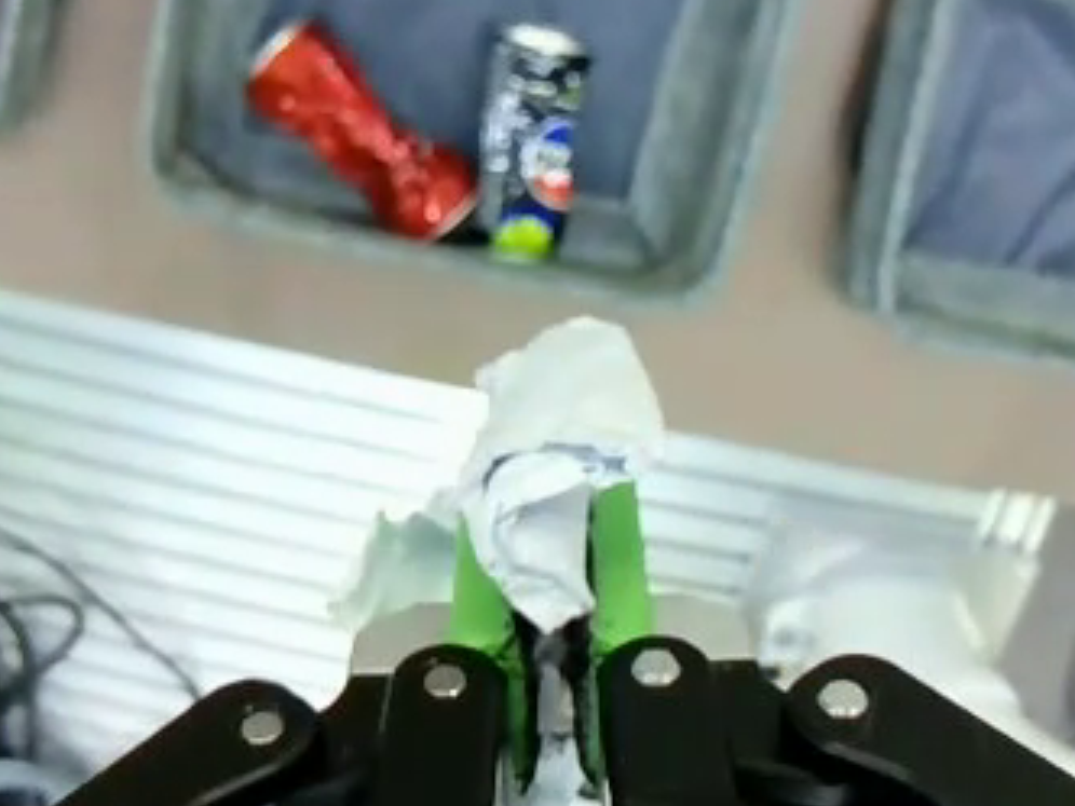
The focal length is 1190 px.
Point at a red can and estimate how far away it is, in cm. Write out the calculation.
Position in the image: (309, 85)
Opposite edges: (264, 46), (458, 222)
Size in pixels = √((458 - 264)² + (222 - 46)²) = 262 px
Physical size ≈ 12.7 cm
Depth = focal length · physical size / size in pixels = 1190 · 12.7 / 262 = 57.7 cm
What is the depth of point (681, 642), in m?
0.111
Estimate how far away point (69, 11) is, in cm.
59.1
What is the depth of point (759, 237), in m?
0.647
